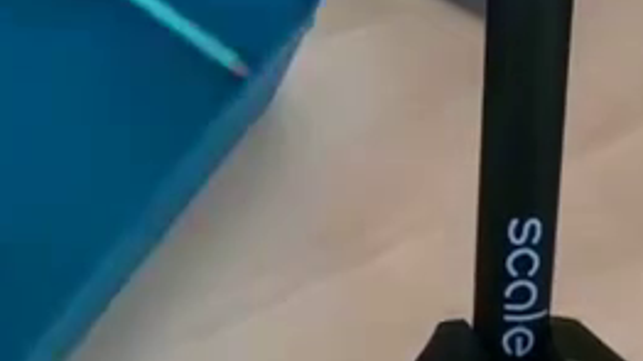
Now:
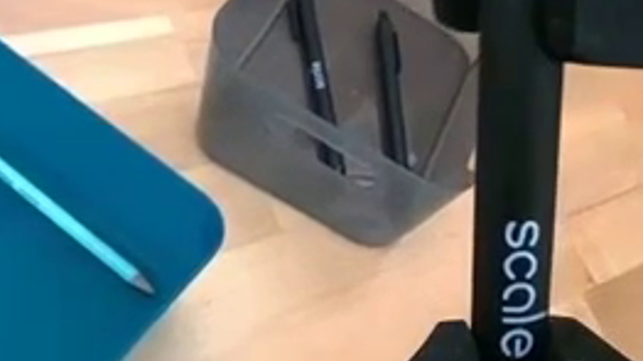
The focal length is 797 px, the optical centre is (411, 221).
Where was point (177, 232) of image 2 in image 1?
[275, 0]
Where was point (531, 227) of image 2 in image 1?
moved
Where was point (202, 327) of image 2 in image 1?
[314, 116]
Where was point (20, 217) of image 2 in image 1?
[105, 3]
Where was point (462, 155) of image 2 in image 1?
out of view
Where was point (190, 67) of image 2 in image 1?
out of view
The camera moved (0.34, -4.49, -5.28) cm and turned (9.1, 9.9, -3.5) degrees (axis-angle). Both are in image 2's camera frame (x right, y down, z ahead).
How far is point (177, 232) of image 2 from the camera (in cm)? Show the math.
Same point in image 1: (275, 0)
Lens distortion: small
Corrected for the turn = (275, 0) rotated by (-9.1, -9.9, 3.5) degrees = (145, 113)
Disparity in y = 113 - 232 = -119 px
Pixels from centre = 113 - 221 = -108 px
Depth = (focal length × move down - pixels from centre × move ahead) / disparity = (797 × (-4.49) - (-108) × (-5.28)) / (-119) = (-3578.53 - 570.24) / (-119) = -4148.77 / (-119) = 34.9 cm
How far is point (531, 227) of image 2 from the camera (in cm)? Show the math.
Same point in image 1: it moved, so can't triangulate
Estimated depth ≈ 9.5 cm
